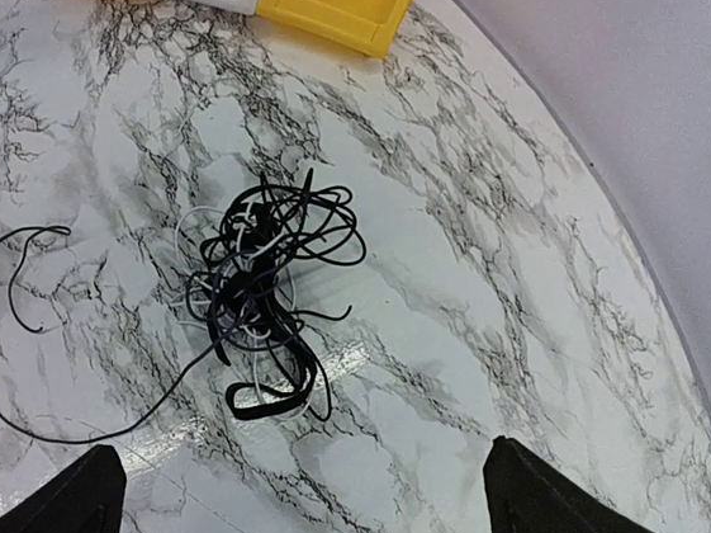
how much to move the arm left or right and up or down so it lines up with the marble located at <103, 111>
[centimetres] Return JSON. Positive means right and up. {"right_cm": -15.6, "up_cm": 5.3}
How far in front of the end effector tip, along its axis, is the marble located at <103, 111> in centimetres? Return JSON. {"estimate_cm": 26.4}
